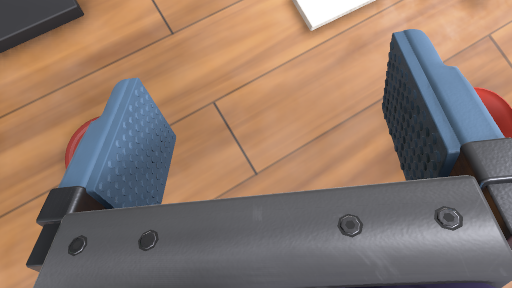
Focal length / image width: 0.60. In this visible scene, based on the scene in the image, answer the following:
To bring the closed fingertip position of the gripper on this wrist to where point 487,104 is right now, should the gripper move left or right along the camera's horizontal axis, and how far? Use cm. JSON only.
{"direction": "right", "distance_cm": 26.6}

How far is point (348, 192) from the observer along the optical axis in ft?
0.215

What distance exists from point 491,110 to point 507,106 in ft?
0.059

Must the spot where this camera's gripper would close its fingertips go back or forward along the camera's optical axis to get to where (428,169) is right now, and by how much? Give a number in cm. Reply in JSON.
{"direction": "back", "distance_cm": 4.2}

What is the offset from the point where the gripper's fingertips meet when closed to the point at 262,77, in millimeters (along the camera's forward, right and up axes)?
(254, 4, 61)

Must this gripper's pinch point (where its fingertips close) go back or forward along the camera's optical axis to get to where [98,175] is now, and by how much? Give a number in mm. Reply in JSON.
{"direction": "back", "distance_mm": 35}

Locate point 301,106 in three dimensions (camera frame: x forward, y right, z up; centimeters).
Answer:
(38.1, 5.6, 4.6)

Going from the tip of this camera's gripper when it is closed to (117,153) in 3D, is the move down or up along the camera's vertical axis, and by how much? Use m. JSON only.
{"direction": "down", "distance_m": 0.024}

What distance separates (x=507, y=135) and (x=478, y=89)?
0.205 ft

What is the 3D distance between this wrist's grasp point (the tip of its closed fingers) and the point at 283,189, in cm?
24.5

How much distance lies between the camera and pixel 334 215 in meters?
0.063

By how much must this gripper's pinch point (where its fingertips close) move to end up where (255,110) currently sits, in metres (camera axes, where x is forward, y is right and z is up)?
(0.246, -0.005, 0.019)

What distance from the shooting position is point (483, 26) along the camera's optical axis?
16.71 inches

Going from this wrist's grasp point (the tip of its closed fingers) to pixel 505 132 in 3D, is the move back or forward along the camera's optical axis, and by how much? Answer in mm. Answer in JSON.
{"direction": "forward", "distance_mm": 225}

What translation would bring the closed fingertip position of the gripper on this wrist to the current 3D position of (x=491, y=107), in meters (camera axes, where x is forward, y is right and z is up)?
(0.233, 0.270, 0.021)

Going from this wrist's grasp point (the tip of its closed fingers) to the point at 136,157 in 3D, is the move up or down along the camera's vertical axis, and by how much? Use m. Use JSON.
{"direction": "down", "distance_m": 0.026}

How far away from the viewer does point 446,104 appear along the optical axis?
0.082 metres

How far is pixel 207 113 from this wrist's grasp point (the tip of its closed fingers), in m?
0.248

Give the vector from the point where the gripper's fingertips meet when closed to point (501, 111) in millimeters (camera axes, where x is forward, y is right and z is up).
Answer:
(226, 276, 16)
